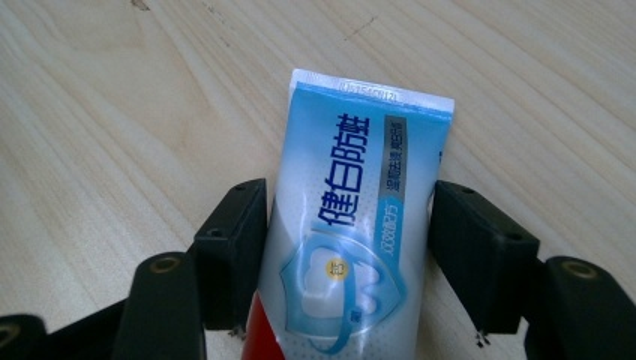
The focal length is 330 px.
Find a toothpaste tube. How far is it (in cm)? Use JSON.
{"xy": [338, 294], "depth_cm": 8.8}
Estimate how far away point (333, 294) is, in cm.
8.8
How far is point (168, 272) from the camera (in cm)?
6.1
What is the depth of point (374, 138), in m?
0.10
